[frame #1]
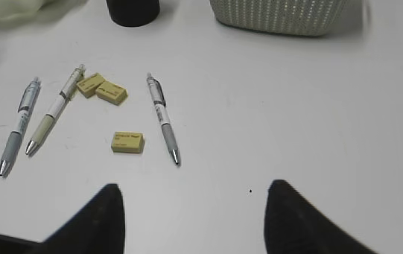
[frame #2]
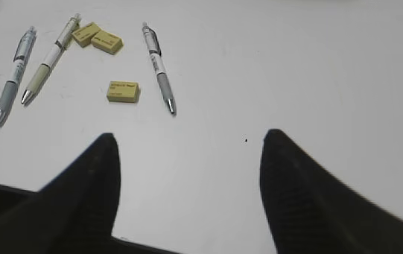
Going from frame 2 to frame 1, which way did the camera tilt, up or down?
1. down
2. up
2.
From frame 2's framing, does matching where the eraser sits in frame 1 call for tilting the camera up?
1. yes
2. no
1.
